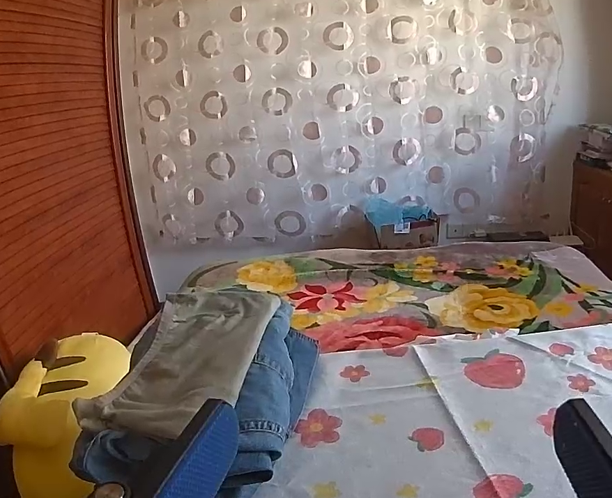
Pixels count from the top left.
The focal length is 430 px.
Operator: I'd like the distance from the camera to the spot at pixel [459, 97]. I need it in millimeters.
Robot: About 2046 mm
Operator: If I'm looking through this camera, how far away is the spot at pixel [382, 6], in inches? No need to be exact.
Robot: About 76 in
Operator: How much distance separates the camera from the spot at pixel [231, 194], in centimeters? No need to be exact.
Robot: About 230 cm
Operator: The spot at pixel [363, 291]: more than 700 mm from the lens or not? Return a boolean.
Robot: True
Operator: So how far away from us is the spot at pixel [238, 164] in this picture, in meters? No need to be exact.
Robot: About 2.24 m
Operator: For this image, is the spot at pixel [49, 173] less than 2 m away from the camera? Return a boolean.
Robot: True
